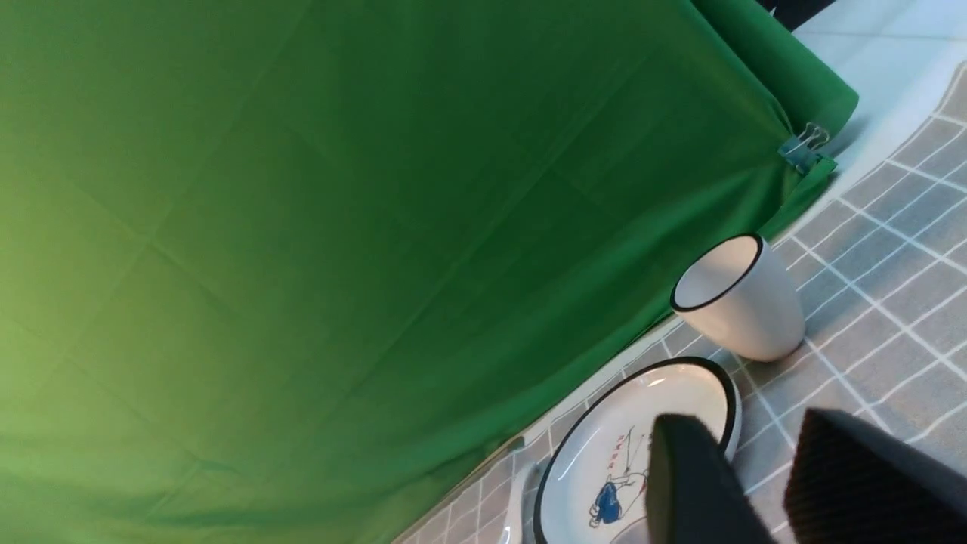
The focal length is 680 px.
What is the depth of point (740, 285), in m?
0.457
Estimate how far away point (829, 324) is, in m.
0.481
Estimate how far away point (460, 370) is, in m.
0.718
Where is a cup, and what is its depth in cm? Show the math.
Pixel: (733, 293)
Edge pixels: (701, 257), (794, 350)
Span in pixels = √((794 − 701)² + (350 − 257)²) = 132 px
Real span ≈ 9.4 cm
Depth = focal length × real span / span in pixels = 680 × 9.4 / 132 = 48.4 cm
